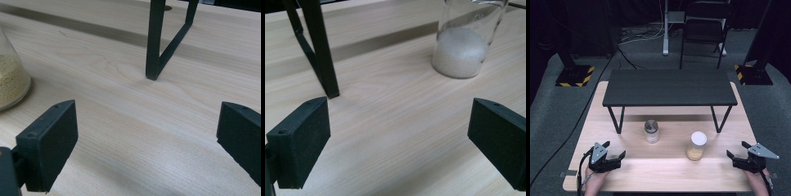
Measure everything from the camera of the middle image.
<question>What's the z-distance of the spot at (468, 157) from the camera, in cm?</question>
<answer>About 15.2 cm</answer>
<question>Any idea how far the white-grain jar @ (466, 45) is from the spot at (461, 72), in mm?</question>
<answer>About 34 mm</answer>
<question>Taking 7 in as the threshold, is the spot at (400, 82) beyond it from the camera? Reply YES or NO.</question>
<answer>YES</answer>
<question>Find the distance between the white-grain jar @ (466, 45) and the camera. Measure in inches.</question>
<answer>About 8.2 in</answer>
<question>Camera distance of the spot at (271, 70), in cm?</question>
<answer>About 23.2 cm</answer>
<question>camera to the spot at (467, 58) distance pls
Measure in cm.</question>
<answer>About 21.5 cm</answer>
